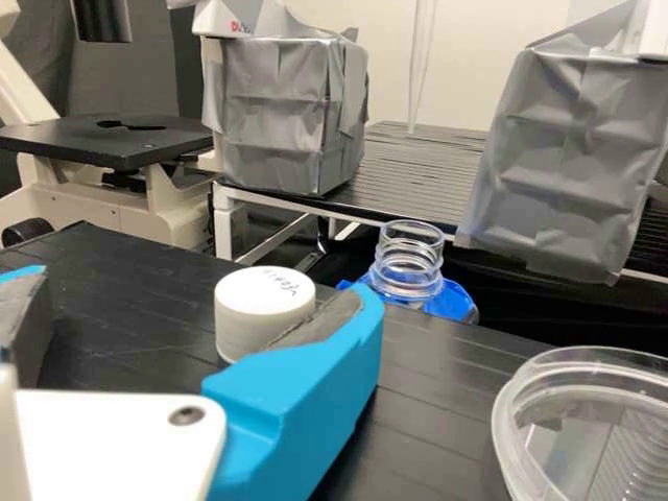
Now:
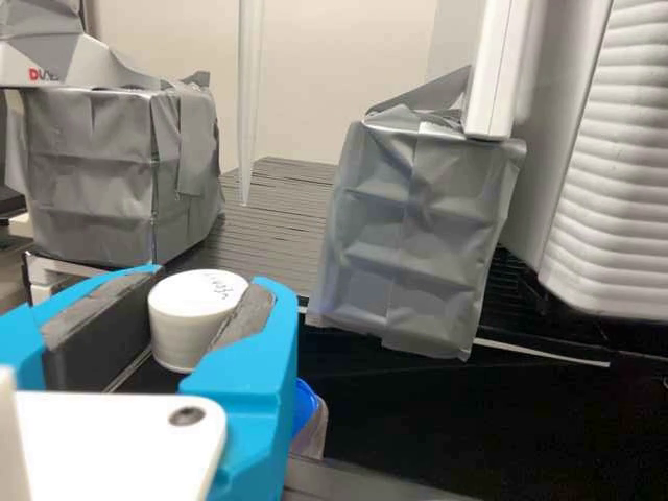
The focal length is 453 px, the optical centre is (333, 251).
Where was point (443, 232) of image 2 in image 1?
[604, 154]
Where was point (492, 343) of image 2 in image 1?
[641, 275]
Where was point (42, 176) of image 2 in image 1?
[233, 116]
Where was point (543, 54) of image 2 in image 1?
out of view
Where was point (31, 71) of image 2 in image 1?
[233, 23]
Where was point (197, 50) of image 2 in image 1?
[319, 21]
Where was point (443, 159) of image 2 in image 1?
[611, 82]
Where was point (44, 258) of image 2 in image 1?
[228, 187]
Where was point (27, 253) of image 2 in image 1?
[215, 182]
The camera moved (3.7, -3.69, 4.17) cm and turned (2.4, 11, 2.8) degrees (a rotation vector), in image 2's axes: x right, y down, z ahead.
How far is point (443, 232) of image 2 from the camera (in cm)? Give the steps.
In image 1: (604, 154)
Lens distortion: small
Corrected for the turn = (604, 154) rotated by (-2.4, -11, -2.8) degrees = (491, 171)
Shift in y = 171 - 232 = -61 px
Pixels from centre = 171 - 251 = -80 px
Depth = (focal length * move down - pixels from centre * move ahead) / shift = (453 * (-3.69) - (-80) * 4.17) / (-61) = (-1671.57 - (-333.6)) / (-61) = -1337.97 / (-61) = 21.9 cm
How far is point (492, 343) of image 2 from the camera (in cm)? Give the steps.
In image 1: (641, 275)
Lens distortion: small
Corrected for the turn = (641, 275) rotated by (-2.4, -11, -2.8) degrees = (529, 279)
Shift in y = 279 - 343 = -64 px
Pixels from centre = 279 - 251 = 28 px
Depth = (focal length * move down - pixels from centre * move ahead) / shift = (453 * (-3.69) - 28 * 4.17) / (-64) = (-1671.57 - 116.76) / (-64) = -1788.33 / (-64) = 27.9 cm
